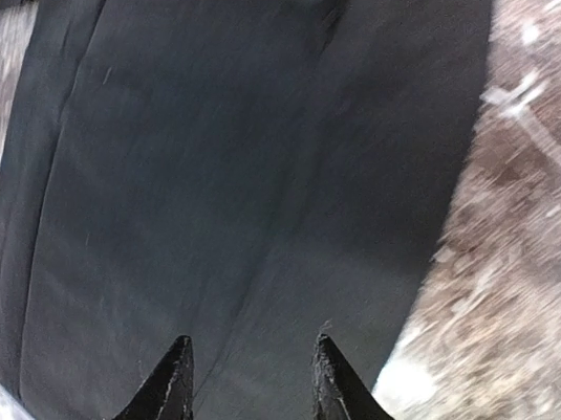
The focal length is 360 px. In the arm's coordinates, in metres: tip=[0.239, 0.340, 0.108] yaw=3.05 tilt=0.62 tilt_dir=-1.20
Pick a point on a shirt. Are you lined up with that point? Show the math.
Shirt: pixel (219, 149)
Where the gripper would land if lowered vertically: (308, 283)
Offset right in the image ≈ -0.051 m
Offset up in the image ≈ 0.075 m
Image right, in the arm's axes = (cos(yaw), sin(yaw)) = (cos(3.05), sin(3.05)) = (-0.996, 0.091)
Image up, in the arm's axes = (-sin(yaw), cos(yaw)) = (-0.091, -0.996)
Move = offset right * image right + offset up * image up = -0.051 * (-0.996, 0.091) + 0.075 * (-0.091, -0.996) = (0.044, -0.079) m
Goal = tip + move = (0.239, 0.340) + (0.044, -0.079) = (0.283, 0.261) m
Length of the move = sqrt(0.044^2 + (-0.079)^2) = 0.090 m
Lined up (within 0.02 m)? 0.090 >= 0.02, so no
